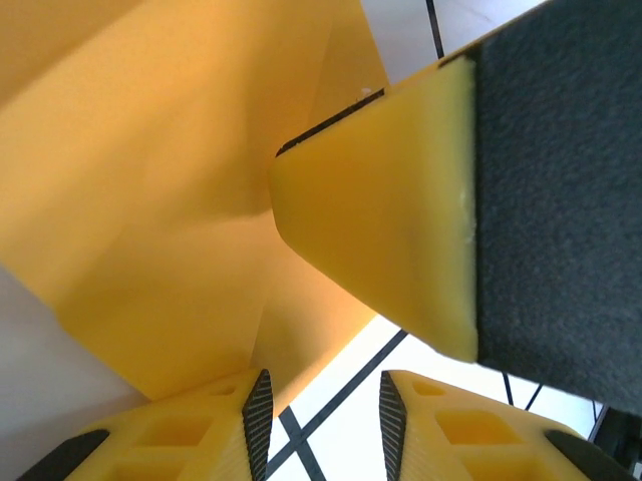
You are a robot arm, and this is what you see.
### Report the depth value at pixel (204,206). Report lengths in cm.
8.3 cm.

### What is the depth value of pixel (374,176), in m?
0.048 m.

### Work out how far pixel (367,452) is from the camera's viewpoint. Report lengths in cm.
12.4 cm.

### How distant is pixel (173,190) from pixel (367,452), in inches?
3.9 in.

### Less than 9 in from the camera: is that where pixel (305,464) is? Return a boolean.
True

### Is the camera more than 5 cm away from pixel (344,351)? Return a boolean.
True

